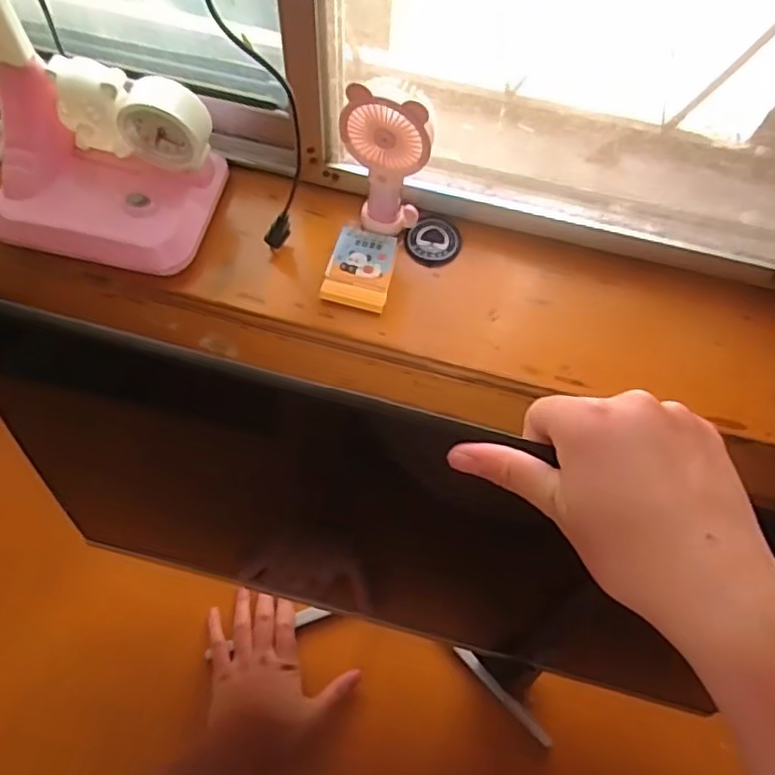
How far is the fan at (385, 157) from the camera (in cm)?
60.5
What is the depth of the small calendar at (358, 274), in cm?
65.9
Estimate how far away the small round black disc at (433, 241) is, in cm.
67.9
